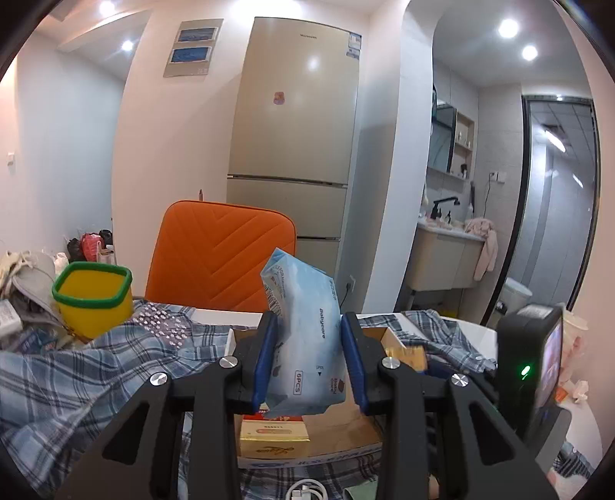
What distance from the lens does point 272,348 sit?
0.10m

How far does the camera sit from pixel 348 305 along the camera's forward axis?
151.9 centimetres

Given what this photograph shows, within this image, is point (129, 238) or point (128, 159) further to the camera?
point (129, 238)

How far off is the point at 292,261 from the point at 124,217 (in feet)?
5.52

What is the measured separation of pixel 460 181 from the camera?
1651 mm

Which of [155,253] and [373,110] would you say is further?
[373,110]

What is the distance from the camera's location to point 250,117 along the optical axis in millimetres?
810

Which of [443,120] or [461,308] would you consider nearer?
[443,120]

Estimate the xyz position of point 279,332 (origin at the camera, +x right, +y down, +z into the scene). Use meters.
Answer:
(-0.012, 0.034, 0.101)

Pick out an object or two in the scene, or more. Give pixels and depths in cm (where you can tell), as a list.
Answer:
- light blue wipes pack (302, 292): 10.7 cm
- orange chair (219, 253): 46.9 cm
- open cardboard box (346, 427): 21.1 cm
- plaid shirt (77, 369)

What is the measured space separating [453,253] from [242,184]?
1.32m

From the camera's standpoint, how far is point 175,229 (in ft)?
1.57

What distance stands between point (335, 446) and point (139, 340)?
0.27 m

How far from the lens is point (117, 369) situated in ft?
0.59

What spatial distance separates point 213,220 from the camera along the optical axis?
0.47m

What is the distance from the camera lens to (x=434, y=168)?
5.084 ft

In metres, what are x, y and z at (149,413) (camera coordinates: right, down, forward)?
(-0.047, 0.046, 0.047)

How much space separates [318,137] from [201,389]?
1.00m
